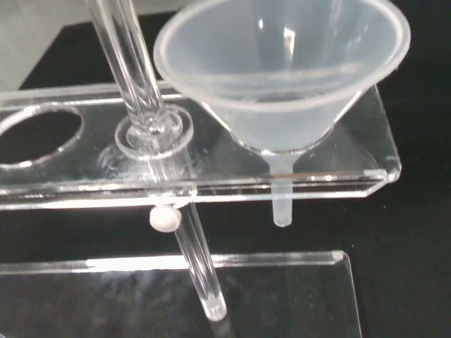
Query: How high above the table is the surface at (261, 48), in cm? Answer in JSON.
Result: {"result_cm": 19.7}
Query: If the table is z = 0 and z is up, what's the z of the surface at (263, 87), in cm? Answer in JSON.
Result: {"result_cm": 18.3}
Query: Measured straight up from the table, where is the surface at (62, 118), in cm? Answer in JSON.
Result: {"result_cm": 17.4}
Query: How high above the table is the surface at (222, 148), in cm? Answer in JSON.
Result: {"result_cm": 17.7}
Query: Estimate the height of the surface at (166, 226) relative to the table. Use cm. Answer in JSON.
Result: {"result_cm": 14.4}
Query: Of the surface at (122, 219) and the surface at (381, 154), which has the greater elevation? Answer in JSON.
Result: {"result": "surface at (381, 154)"}
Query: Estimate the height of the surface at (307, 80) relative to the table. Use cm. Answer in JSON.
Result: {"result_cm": 18.5}
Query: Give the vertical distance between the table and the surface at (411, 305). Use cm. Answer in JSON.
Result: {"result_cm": 0.0}
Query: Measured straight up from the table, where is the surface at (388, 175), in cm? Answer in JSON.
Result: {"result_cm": 17.6}
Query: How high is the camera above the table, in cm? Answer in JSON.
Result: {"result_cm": 28.9}
